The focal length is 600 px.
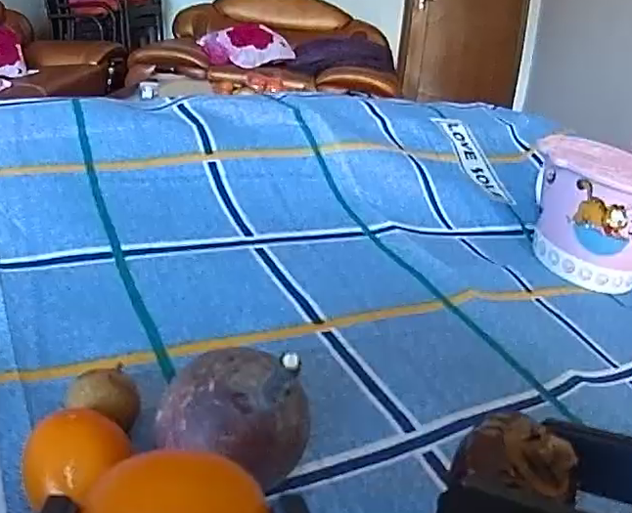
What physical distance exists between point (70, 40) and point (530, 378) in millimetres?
3678

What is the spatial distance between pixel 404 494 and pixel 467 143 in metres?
0.37

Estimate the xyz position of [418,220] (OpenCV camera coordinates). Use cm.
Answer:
(7.1, -2.6, 41.3)

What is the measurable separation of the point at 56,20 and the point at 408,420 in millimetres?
4017

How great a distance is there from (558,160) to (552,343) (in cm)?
13.3

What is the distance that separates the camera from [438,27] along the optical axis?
403.3cm

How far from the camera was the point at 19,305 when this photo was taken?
247mm

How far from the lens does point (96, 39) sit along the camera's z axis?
3.53m

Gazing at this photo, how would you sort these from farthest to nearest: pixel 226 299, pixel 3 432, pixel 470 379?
pixel 226 299
pixel 470 379
pixel 3 432

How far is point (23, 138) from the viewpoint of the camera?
0.34 meters

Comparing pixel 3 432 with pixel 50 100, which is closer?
pixel 3 432

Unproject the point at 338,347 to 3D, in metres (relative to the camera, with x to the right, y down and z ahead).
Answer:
(0.010, 0.040, 0.267)

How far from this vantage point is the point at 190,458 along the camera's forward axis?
0.366 feet

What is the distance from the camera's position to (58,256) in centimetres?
27.9

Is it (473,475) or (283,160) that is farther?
(283,160)

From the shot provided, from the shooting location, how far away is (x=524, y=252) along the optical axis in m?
0.42

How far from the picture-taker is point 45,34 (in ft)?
11.82

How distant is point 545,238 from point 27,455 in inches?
14.39

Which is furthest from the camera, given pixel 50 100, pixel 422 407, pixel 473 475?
pixel 50 100

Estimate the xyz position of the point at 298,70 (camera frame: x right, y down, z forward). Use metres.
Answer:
(-0.059, -1.051, 3.284)

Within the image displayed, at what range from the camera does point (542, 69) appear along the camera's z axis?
3964 millimetres

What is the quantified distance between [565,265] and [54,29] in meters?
3.94

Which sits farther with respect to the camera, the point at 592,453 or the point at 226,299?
the point at 226,299
